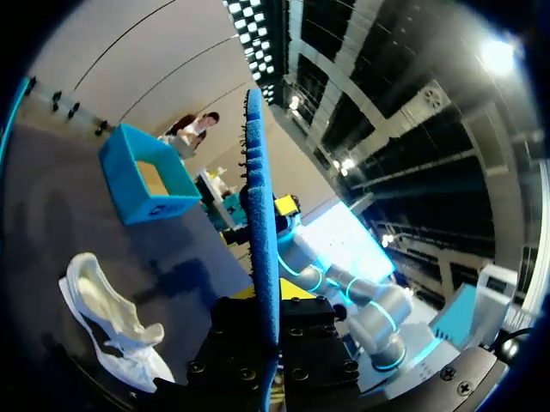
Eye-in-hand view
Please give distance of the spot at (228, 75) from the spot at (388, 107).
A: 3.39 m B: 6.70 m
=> A
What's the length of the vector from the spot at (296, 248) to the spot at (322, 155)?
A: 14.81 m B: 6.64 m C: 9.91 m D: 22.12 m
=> B
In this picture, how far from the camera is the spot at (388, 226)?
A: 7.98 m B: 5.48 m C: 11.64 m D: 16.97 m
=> B
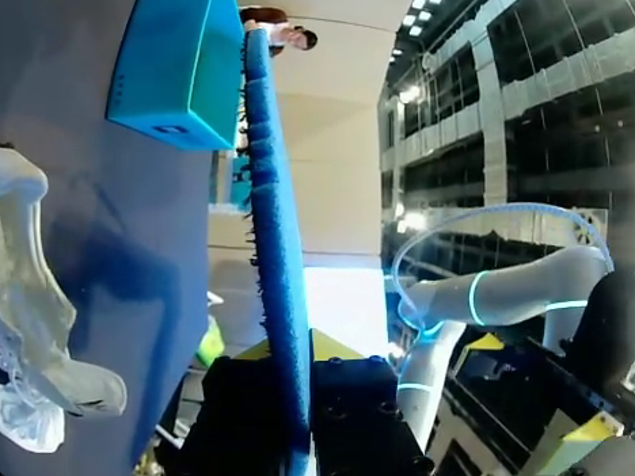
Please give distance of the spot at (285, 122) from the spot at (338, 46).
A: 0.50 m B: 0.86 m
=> B
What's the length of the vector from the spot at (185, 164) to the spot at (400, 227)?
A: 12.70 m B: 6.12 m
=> B
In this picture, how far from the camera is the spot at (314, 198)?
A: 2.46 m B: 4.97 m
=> A
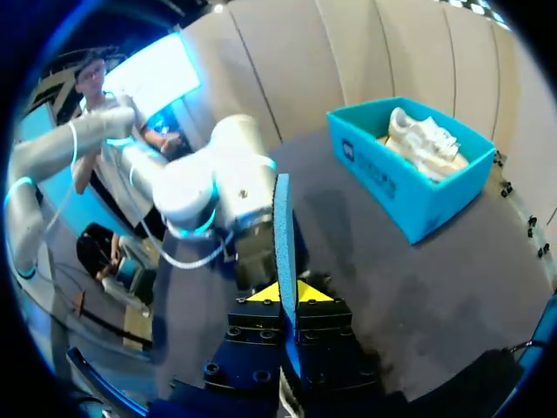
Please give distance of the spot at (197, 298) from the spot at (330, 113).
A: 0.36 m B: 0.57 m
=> B
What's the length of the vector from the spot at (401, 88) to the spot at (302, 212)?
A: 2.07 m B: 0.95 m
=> A
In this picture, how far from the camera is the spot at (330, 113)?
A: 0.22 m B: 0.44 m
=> B
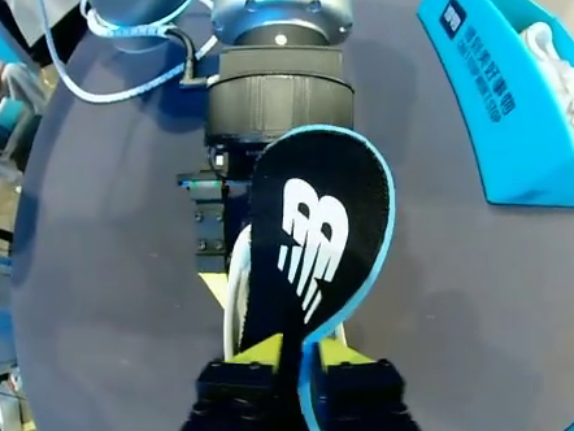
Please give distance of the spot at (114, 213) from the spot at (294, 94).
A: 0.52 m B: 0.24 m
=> B
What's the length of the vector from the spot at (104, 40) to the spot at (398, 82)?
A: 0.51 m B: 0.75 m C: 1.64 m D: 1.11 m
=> A
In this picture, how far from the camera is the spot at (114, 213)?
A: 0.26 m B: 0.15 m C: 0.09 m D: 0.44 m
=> A
